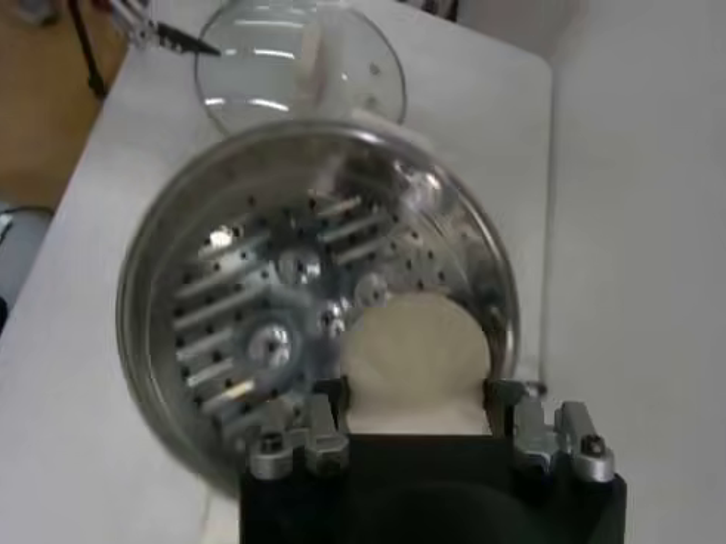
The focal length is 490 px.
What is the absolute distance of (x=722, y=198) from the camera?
0.420 meters

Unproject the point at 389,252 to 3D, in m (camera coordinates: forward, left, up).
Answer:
(0.449, -0.025, 0.018)

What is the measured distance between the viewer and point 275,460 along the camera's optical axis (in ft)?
0.461

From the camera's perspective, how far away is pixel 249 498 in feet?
0.442

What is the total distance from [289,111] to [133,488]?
466 millimetres

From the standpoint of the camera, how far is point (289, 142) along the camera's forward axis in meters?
0.409

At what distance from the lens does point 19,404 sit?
484 millimetres

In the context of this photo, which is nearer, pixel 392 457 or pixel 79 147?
pixel 392 457

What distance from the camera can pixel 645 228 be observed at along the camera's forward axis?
50.8 cm

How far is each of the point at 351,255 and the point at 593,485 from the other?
32.3 cm

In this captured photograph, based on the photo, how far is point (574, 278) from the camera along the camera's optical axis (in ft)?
1.995

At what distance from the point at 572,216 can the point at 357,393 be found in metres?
0.535

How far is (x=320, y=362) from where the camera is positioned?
1.340 feet

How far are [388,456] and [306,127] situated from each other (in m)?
0.308

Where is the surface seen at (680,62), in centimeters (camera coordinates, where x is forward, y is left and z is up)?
(52.4, -36.0, 23.7)

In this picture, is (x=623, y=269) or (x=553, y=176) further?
(x=553, y=176)

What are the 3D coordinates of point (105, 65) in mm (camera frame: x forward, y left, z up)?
(1459, 752, 604)

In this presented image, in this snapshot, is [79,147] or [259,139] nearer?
[259,139]

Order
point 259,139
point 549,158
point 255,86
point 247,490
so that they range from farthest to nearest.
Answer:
point 549,158 > point 255,86 > point 259,139 > point 247,490

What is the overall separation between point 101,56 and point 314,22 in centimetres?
115.8

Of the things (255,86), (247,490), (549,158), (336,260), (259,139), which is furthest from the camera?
(549,158)

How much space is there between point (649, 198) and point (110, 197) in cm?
60.5

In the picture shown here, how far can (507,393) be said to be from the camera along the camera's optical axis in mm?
201
